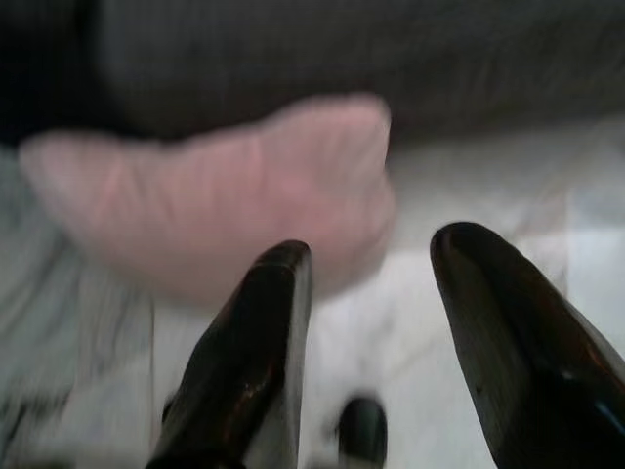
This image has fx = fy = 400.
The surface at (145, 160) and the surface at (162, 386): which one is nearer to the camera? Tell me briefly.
Looks like the surface at (145, 160).

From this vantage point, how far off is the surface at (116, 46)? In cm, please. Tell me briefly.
Depth: 35.0 centimetres.

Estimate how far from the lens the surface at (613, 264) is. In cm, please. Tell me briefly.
Around 60.8 centimetres.

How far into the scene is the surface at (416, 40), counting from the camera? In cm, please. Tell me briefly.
Around 37.8 centimetres.

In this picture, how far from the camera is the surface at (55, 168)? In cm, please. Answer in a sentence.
The depth is 41.6 centimetres.

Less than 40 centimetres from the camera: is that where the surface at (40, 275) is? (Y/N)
N

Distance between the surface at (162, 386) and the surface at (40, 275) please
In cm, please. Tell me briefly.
Estimated: 37.1 centimetres.

